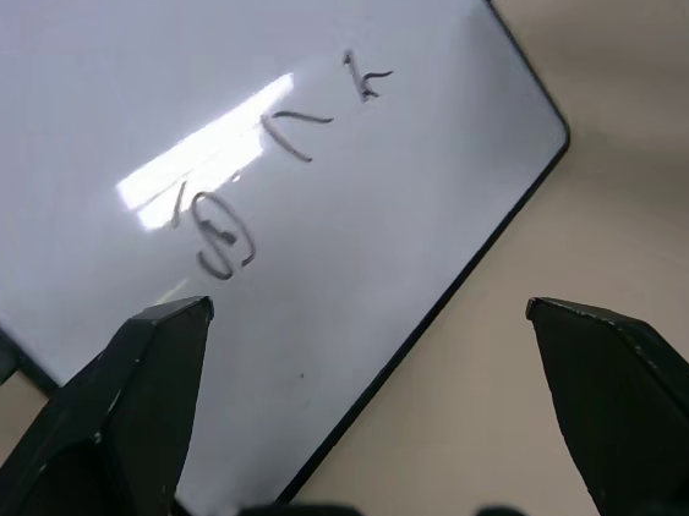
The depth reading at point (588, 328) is 0.083 metres.
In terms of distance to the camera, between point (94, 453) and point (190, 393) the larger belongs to point (190, 393).
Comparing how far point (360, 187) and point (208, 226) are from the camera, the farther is point (360, 187).
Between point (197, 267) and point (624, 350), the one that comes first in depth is point (624, 350).
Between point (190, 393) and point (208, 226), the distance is 0.106 metres.
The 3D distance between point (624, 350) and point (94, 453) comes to 0.075 metres.
